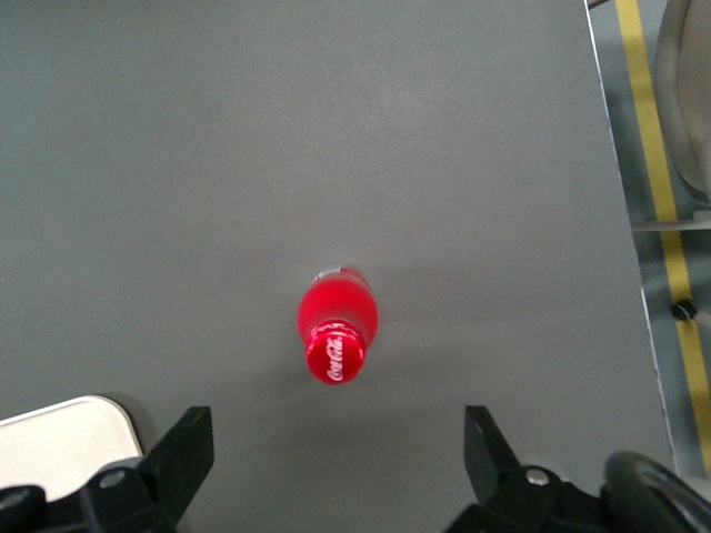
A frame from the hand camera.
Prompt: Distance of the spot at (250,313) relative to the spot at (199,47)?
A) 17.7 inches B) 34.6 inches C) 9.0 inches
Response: C

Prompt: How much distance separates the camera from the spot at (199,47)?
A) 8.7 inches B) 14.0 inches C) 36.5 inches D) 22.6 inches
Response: B

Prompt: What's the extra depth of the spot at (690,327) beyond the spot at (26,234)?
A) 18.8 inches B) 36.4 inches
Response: B

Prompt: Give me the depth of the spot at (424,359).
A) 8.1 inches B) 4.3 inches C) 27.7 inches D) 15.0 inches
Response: D

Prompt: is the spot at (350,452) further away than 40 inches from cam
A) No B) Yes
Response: A

